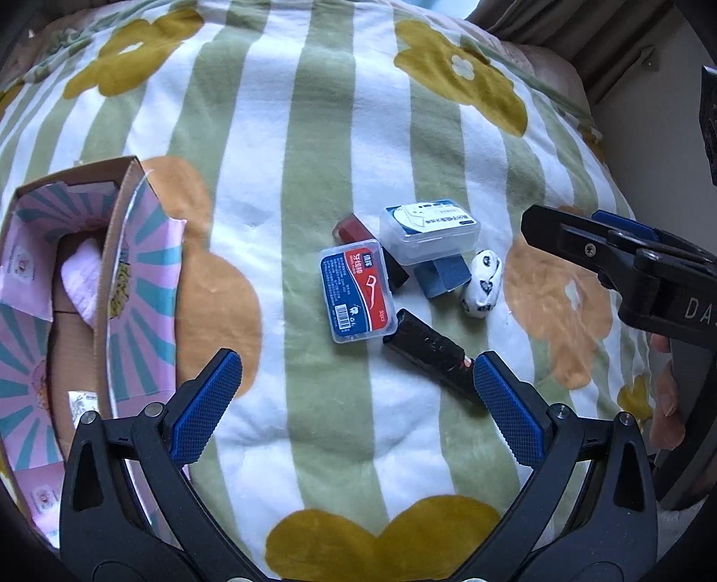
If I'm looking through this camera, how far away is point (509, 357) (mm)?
274 mm
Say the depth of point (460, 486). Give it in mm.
197 mm
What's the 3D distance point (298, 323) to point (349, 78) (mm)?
280 mm
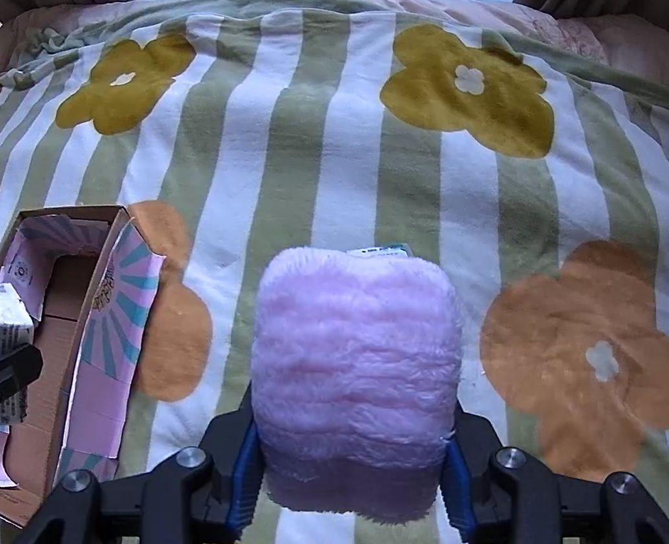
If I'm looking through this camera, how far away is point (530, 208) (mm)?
398 mm
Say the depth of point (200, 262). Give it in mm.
431 mm
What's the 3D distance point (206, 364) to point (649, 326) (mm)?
496 mm
